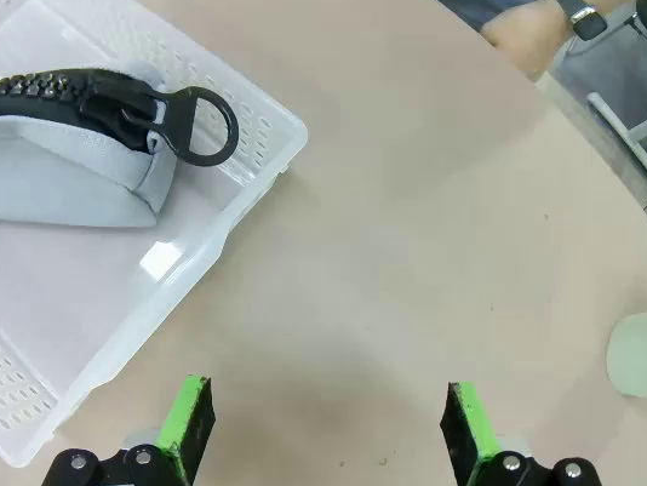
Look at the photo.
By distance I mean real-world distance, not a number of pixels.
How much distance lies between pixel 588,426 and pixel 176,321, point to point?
0.309 m
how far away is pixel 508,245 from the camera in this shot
0.290 m
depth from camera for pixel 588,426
0.276 m
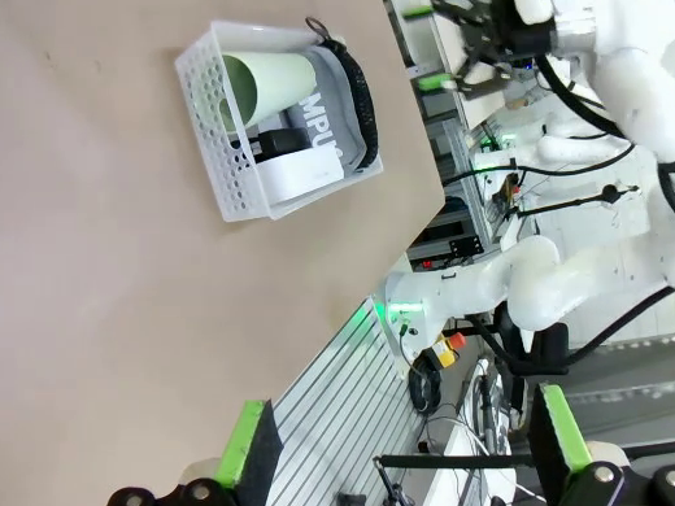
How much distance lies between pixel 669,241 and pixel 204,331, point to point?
0.638 m
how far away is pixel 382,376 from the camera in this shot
1.018 m
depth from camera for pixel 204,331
0.464 m
